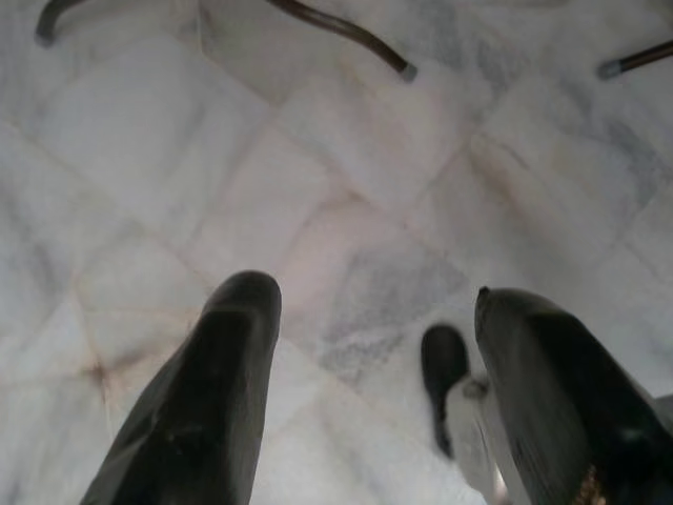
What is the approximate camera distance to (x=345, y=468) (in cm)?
63.2

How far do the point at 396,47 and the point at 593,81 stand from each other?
330 millimetres

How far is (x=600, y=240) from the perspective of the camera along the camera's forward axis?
0.664 metres

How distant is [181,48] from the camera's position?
0.776 meters

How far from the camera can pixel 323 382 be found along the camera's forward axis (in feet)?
2.132

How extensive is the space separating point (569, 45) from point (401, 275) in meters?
0.483

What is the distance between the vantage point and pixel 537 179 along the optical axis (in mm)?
680

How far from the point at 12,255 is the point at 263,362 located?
80.4 centimetres

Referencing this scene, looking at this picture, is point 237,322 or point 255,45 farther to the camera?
point 255,45

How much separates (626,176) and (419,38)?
0.403 meters

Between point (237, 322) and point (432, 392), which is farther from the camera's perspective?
point (432, 392)

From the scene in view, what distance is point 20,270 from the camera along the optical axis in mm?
688

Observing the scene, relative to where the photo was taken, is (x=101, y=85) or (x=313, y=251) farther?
(x=101, y=85)

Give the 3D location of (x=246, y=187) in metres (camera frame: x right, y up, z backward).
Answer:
(-0.152, 0.104, -0.693)

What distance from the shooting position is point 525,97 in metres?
0.700

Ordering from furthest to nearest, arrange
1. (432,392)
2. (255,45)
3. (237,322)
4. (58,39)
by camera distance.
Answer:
1. (58,39)
2. (255,45)
3. (432,392)
4. (237,322)

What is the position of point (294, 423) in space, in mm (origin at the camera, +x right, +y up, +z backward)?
(-69, -258, -643)

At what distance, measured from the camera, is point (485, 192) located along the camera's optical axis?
681mm

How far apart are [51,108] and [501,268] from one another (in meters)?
0.839

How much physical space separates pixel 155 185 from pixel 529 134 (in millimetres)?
617

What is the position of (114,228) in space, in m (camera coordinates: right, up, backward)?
(-0.368, 0.037, -0.693)

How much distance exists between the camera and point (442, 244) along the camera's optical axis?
0.672 m

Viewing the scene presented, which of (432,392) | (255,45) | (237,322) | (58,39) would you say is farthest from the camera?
(58,39)
